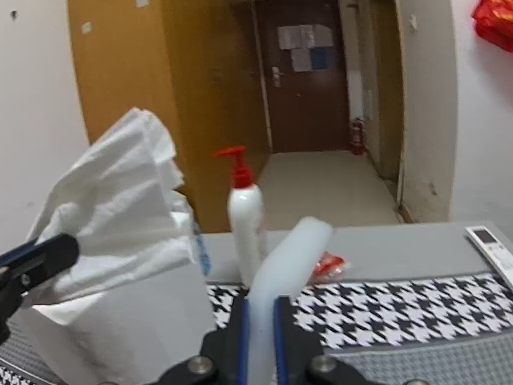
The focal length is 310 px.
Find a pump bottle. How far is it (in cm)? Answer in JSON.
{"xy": [245, 226], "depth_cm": 39.6}
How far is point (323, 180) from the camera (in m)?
2.91
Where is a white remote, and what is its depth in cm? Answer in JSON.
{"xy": [497, 256], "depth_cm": 37.8}
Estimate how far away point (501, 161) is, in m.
1.07
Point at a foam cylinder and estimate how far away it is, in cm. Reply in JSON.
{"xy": [289, 261], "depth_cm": 13.5}
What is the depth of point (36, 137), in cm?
111.1
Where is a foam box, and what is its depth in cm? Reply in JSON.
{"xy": [139, 327], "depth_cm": 22.9}
